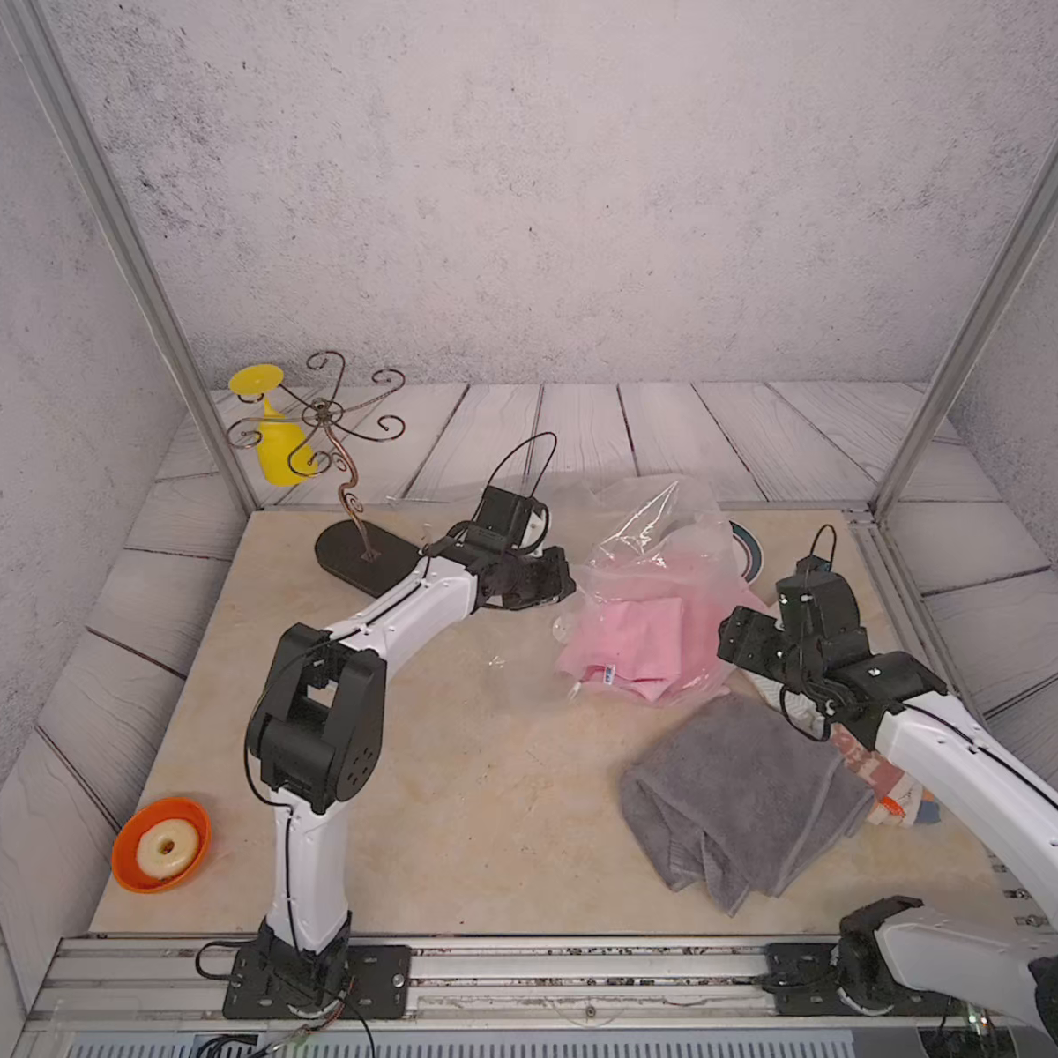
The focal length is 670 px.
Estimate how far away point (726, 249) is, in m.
0.920
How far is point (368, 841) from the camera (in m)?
0.851
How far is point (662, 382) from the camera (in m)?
1.083
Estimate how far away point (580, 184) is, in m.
0.857
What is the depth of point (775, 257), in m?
0.931
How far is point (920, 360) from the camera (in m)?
1.047
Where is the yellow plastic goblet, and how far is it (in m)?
(282, 444), 0.981 m
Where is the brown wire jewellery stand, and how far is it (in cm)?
(324, 412), 92.0 cm
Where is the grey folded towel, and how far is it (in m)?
(737, 801), 0.834 m
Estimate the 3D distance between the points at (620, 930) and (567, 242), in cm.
88.4
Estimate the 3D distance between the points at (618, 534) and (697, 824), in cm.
40.4
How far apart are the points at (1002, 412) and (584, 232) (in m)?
0.653
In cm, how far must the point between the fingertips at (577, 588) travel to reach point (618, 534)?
10.8
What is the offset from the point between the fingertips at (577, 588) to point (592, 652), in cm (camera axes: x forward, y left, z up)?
6.6, -2.9, -10.1
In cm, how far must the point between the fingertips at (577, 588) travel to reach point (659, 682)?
17.1
